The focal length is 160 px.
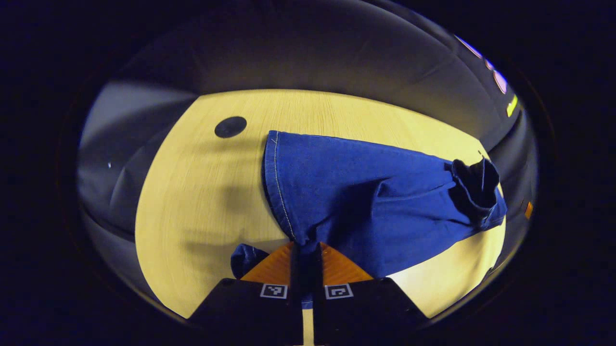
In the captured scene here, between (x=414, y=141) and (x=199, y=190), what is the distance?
370 mm

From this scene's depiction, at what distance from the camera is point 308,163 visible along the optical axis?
183 millimetres

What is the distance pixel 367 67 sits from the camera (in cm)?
18.3

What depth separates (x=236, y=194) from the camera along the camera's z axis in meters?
0.163

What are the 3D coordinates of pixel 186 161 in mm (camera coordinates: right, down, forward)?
(-180, -24, 175)

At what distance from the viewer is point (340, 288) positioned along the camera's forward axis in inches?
2.44

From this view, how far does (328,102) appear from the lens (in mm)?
258

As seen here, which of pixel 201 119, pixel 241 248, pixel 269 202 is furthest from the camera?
pixel 201 119

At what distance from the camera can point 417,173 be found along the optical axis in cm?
19.0

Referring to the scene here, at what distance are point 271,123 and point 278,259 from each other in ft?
0.674

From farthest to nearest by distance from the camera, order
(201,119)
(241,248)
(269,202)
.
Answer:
(201,119) > (269,202) > (241,248)

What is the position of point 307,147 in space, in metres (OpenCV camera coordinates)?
(-0.001, -0.041, 0.192)

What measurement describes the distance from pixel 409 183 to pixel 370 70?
22.0cm

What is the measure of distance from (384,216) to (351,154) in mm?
98

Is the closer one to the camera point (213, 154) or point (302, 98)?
point (213, 154)

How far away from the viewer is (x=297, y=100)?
0.826 feet

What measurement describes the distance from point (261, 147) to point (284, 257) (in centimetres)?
15.5

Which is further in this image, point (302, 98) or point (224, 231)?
point (302, 98)

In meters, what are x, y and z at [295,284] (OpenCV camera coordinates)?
(-0.008, 0.076, 0.072)

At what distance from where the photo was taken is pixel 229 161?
0.183m

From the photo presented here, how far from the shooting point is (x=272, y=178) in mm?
170

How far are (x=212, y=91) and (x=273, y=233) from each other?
0.337 m

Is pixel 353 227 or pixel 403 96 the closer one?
pixel 353 227
